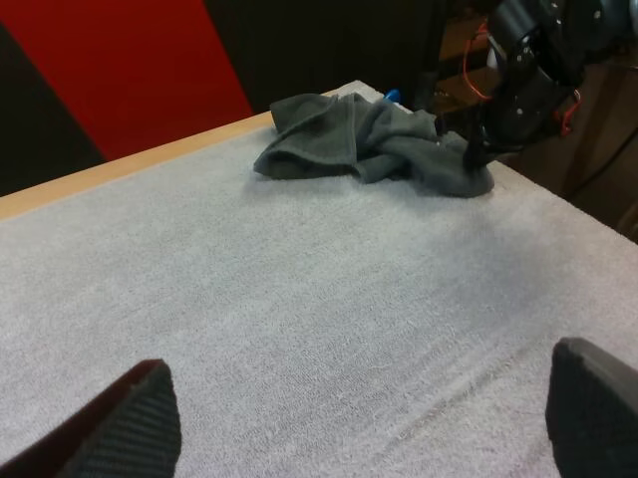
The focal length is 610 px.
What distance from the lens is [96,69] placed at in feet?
3.201

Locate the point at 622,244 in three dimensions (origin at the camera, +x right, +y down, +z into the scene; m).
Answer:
(0.332, -0.006, 0.699)

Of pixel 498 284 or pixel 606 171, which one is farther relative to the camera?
pixel 606 171

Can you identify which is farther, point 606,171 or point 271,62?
point 606,171

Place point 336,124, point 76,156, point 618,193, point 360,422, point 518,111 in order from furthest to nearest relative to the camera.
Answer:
point 618,193 → point 76,156 → point 336,124 → point 518,111 → point 360,422

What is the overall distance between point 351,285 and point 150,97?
63.9 centimetres

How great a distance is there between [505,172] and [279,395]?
45.2 centimetres

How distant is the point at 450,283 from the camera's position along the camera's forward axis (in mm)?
629

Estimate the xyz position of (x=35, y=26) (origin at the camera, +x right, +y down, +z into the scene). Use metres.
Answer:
(-0.426, -0.322, 0.879)

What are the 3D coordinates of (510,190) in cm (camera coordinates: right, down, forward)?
(22.5, -7.4, 76.4)

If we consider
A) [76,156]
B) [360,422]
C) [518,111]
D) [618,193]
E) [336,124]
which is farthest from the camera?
[618,193]

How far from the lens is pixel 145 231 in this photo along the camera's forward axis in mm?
651

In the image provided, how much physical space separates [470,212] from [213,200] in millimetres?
301

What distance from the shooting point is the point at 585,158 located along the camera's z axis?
149.1 cm

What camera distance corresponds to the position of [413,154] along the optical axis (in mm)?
725

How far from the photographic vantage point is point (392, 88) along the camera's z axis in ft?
4.781

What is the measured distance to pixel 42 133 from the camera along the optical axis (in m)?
0.983

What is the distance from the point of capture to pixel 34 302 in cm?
56.5

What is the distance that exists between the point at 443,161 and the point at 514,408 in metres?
0.323

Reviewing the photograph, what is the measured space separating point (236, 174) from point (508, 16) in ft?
1.154

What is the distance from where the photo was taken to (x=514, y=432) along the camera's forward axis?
50.0 cm

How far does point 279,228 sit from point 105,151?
1.804 feet

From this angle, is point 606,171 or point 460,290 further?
point 606,171
